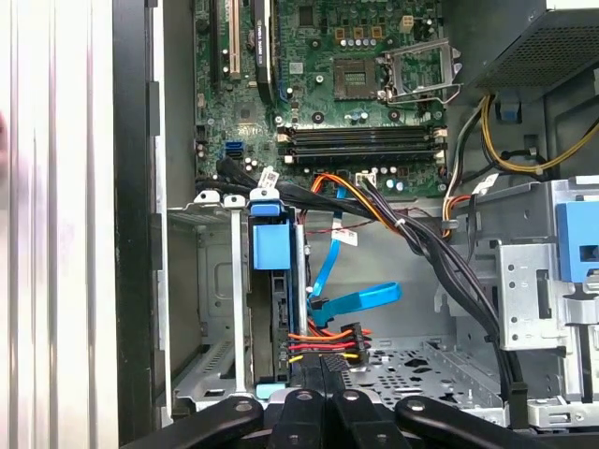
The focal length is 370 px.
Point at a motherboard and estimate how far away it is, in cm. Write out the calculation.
Position in the image: (313, 88)
Endpoints: (197, 100), (444, 100)
Size in pixels = 444 - 197 = 247 px
True size ~ 23.8 cm
Depth = focal length * true size / size in pixels = 370 * 23.8 / 247 = 35.7 cm
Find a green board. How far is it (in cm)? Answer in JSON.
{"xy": [311, 49], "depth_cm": 36.8}
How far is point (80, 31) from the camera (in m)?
0.390
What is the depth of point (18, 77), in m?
0.388
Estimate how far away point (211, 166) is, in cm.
36.1
